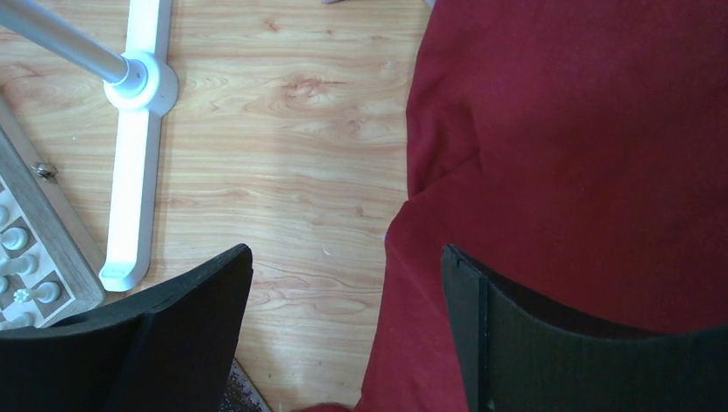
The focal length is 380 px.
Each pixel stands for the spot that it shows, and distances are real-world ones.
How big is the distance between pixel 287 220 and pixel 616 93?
258 mm

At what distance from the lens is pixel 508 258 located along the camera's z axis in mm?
212

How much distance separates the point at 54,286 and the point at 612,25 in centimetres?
42.8

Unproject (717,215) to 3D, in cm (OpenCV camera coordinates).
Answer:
(10.7, 0.3, 11.3)

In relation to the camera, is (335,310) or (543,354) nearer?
(543,354)

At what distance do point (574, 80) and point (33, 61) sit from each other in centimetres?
49.0

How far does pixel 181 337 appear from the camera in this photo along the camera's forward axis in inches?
3.58

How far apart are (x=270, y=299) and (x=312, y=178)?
0.367ft

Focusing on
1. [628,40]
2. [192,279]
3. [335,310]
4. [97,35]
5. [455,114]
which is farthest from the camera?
[97,35]

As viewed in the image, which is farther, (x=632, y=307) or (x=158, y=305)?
(x=632, y=307)

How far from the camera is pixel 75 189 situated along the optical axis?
35.9 centimetres

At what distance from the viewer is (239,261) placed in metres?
0.13

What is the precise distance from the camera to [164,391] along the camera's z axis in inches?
3.28

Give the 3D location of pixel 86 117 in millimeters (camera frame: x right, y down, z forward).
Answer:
(-275, -88, 365)

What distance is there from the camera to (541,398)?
0.226ft

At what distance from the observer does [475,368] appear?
10.8 centimetres

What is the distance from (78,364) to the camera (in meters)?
0.06

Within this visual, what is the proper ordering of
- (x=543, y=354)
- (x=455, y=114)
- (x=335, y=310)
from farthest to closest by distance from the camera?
1. (x=335, y=310)
2. (x=455, y=114)
3. (x=543, y=354)

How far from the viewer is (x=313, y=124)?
33.8 cm

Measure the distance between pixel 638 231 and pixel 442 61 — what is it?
0.574 feet

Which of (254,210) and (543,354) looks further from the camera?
(254,210)

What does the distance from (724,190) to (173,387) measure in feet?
0.52

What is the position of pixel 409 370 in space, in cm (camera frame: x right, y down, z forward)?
(3.2, 11.4, 26.0)
